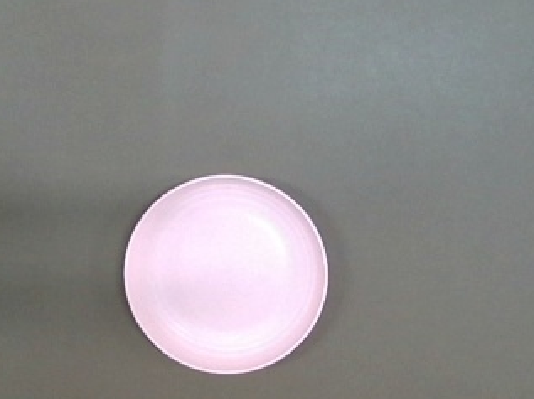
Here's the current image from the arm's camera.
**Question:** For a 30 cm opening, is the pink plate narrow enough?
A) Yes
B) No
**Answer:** A

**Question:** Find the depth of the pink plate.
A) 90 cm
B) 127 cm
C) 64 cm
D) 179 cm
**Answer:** C

